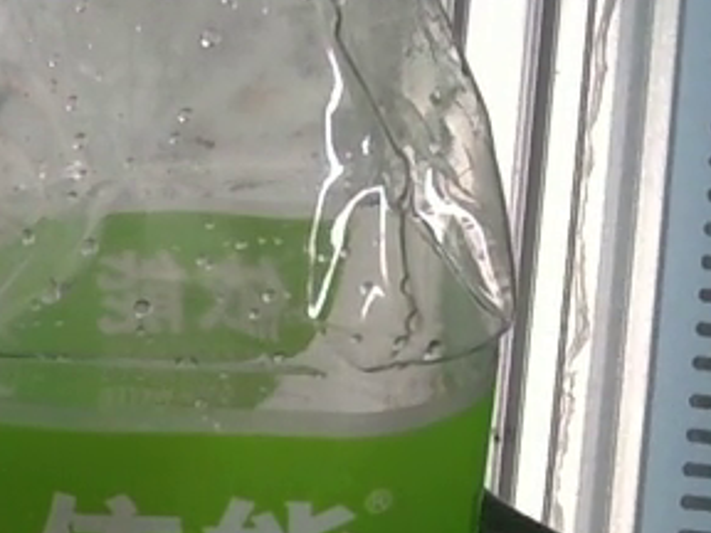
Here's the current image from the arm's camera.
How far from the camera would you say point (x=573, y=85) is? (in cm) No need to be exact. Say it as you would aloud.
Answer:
Thirty-four centimetres
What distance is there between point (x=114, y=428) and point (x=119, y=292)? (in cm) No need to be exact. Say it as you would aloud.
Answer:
One centimetre
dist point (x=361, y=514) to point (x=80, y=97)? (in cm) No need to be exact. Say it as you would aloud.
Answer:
Four centimetres
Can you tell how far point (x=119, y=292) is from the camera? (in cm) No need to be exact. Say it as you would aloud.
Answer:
Seven centimetres
